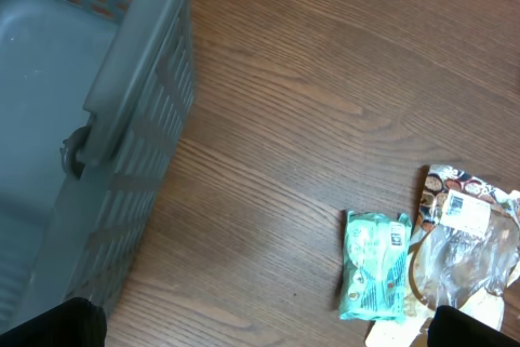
After spinning the image half a turn, is the teal packet at pixel [377, 234] on the right-hand side?
no
If the gripper slid straight sideways into the teal packet at pixel [377, 234], which side of the teal packet at pixel [377, 234], as the camera sees it, would not take the hit, left or right?
right
